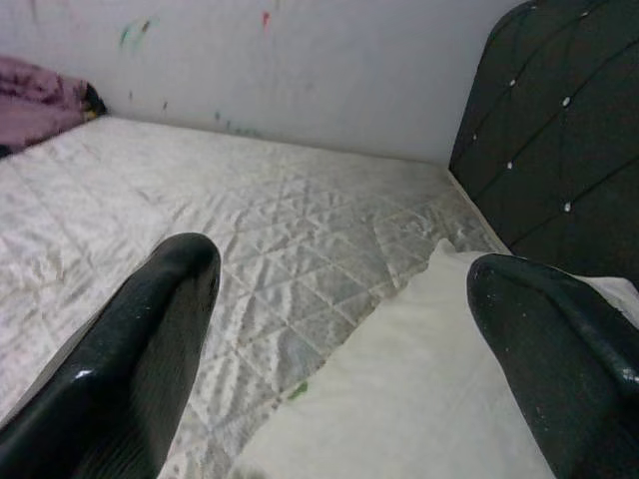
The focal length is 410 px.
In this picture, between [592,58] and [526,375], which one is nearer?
[526,375]

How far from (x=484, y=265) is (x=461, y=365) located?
35.8 cm

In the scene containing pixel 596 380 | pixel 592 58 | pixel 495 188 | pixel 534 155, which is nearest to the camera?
pixel 596 380

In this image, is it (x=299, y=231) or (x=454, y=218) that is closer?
(x=299, y=231)

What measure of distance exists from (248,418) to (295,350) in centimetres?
13.2

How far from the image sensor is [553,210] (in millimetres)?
836

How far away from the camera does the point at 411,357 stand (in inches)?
17.10

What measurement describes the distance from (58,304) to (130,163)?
598 millimetres

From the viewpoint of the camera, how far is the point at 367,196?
1.16m

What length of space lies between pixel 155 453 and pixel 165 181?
1066 millimetres

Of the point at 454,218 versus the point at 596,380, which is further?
the point at 454,218

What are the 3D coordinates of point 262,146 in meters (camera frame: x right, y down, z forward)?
(-0.207, -0.323, 1.397)

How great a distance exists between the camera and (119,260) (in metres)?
0.74

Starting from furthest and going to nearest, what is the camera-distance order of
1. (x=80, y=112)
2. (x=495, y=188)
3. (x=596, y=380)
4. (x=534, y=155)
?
(x=80, y=112)
(x=495, y=188)
(x=534, y=155)
(x=596, y=380)

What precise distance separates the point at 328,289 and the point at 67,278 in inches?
17.76

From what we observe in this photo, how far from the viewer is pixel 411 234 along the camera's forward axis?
39.35 inches

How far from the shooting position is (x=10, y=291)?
2.084 feet

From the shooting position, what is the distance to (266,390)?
0.54m

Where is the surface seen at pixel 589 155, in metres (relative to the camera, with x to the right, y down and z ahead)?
(0.504, -0.158, 0.753)

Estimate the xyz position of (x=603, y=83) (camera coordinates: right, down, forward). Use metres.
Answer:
(0.524, -0.290, 0.744)

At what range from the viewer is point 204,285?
9.0 centimetres

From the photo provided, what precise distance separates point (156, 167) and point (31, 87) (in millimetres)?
616

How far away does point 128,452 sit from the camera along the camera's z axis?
6.2 centimetres
